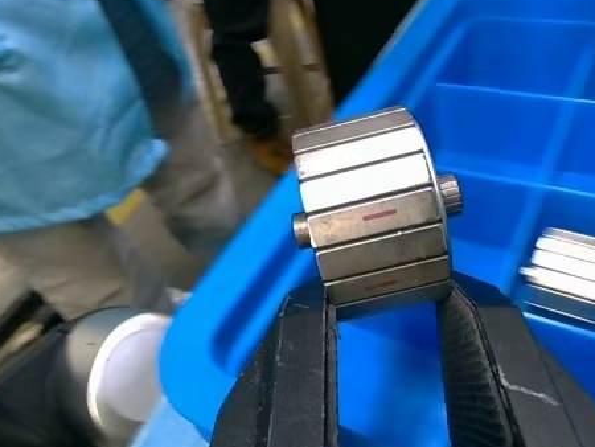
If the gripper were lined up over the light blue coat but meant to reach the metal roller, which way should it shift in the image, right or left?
right

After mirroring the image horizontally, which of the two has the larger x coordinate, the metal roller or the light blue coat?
the light blue coat

